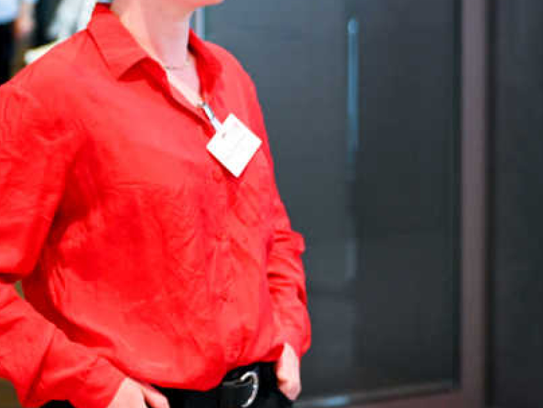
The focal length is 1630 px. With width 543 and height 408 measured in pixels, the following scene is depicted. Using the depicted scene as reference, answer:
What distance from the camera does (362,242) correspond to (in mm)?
4846

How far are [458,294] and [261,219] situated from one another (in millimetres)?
2923

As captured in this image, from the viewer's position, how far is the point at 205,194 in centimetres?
204

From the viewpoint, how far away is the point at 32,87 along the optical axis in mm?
2002

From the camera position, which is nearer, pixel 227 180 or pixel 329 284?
pixel 227 180

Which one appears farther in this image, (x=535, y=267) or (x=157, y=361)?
(x=535, y=267)

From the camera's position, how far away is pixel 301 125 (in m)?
4.72

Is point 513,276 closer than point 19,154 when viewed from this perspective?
No

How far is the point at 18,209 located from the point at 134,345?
0.22 meters

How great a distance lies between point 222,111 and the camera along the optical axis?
2157 mm

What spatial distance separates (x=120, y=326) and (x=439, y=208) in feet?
9.93

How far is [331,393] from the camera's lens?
4.88 meters

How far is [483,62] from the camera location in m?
4.95

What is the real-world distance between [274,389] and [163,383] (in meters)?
0.18

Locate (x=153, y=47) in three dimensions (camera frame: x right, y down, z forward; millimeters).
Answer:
(-151, -202, 2106)

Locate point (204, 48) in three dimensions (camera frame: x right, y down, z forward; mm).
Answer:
(-91, -211, 2220)

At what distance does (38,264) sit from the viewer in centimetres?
205

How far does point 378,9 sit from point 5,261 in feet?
9.68

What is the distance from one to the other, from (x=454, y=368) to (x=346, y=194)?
2.21ft

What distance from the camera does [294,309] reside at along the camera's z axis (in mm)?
2253

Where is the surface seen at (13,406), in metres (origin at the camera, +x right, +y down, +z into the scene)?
(-0.81, 0.64, 5.25)
